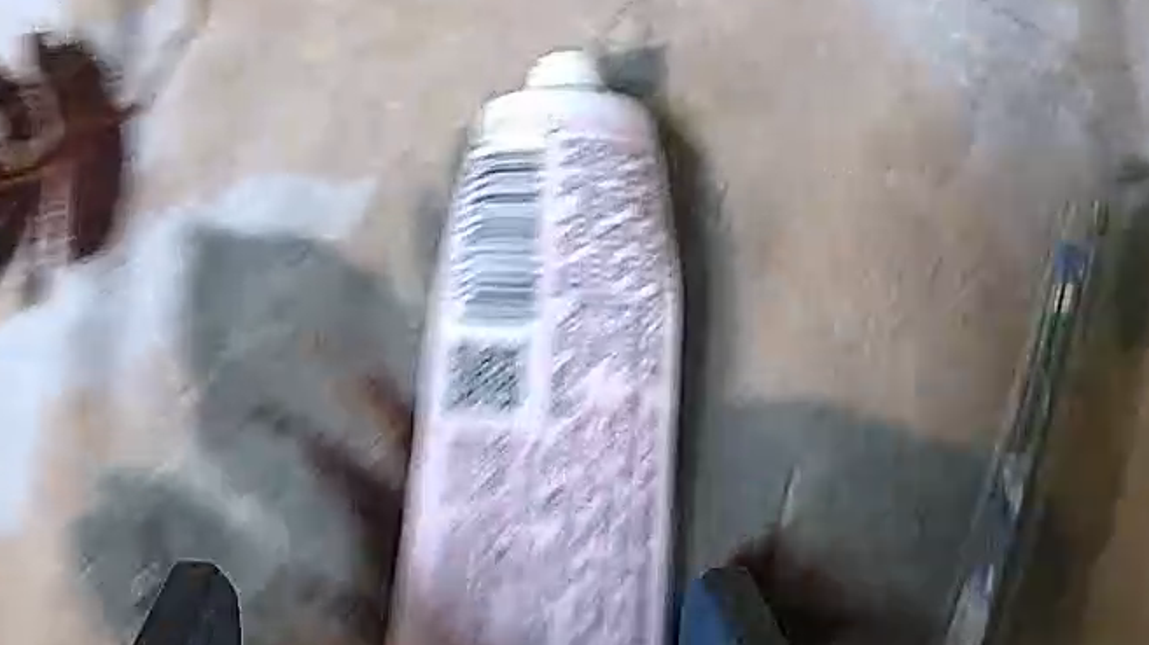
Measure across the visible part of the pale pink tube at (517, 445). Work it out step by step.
Actual size ≈ 3.4 cm
Opposite edges: (415, 433), (677, 464)
Size in the image = √((677 - 415)² + (464 - 433)²) = 264 px
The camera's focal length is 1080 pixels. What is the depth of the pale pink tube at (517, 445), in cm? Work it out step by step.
Depth = focal length × actual size / size in the image = 1080 × 3.4 / 264 = 13.9 cm
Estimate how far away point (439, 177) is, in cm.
16.6
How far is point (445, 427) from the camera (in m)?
0.14
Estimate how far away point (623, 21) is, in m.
0.17
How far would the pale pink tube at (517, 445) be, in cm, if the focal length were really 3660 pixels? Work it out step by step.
Depth = focal length × actual size / size in the image = 3660 × 3.4 / 264 = 47.1 cm
